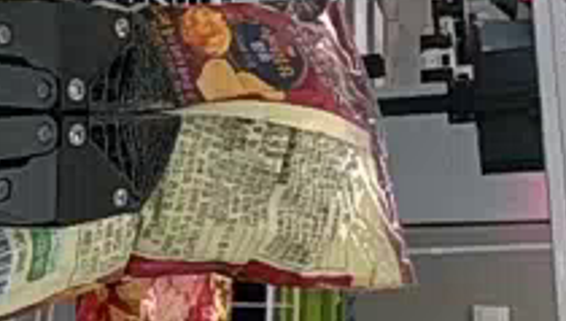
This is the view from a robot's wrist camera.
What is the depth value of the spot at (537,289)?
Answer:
Roughly 198.8 centimeters from the viewpoint.
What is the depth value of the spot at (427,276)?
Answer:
Roughly 213.5 centimeters from the viewpoint.
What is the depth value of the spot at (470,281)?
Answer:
Roughly 207.7 centimeters from the viewpoint.
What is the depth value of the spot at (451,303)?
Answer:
Roughly 208.6 centimeters from the viewpoint.
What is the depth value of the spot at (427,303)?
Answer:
Roughly 211.8 centimeters from the viewpoint.
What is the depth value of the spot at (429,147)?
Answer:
Roughly 223.9 centimeters from the viewpoint.
